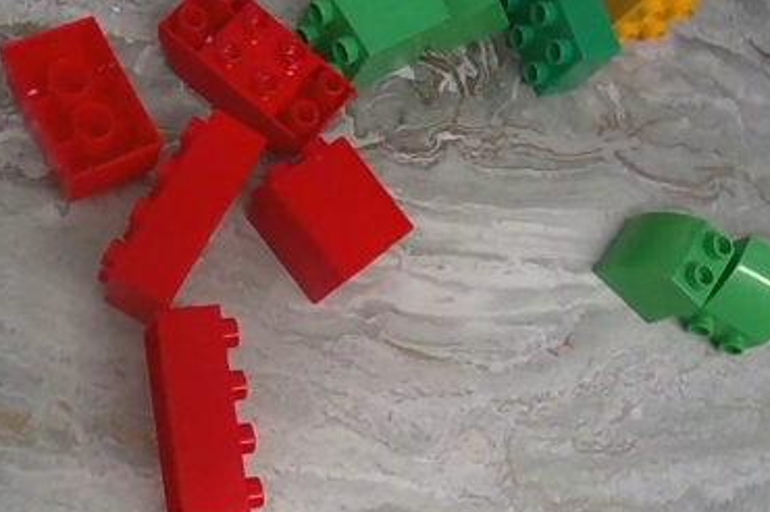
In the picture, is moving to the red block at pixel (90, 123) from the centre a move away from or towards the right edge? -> away from
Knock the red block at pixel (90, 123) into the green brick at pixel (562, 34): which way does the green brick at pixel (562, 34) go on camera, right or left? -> right
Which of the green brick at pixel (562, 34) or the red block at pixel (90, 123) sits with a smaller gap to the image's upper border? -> the green brick
